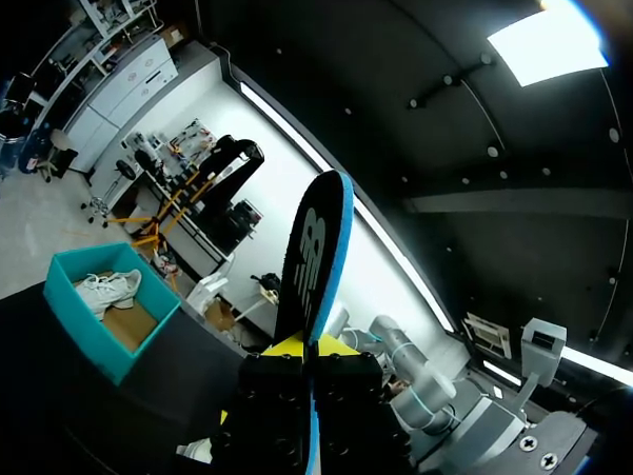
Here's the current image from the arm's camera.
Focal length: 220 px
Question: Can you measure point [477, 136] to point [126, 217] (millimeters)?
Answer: 4083 millimeters

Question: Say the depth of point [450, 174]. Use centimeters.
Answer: 226.3 centimeters

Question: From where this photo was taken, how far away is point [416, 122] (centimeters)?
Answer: 211.6 centimeters

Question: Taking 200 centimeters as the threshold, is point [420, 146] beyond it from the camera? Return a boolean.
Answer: true

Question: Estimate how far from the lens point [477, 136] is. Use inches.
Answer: 61.4 inches

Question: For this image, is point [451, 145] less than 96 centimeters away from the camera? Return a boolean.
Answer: false

